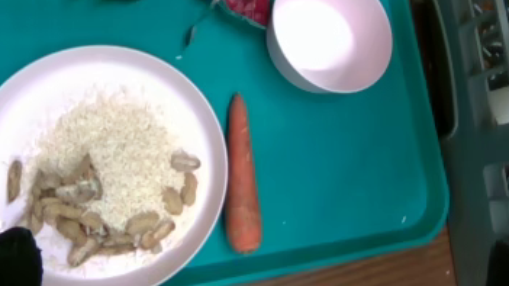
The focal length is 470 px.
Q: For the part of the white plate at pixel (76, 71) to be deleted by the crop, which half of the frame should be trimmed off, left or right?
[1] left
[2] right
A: 1
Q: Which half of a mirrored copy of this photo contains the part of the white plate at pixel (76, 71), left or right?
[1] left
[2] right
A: 2
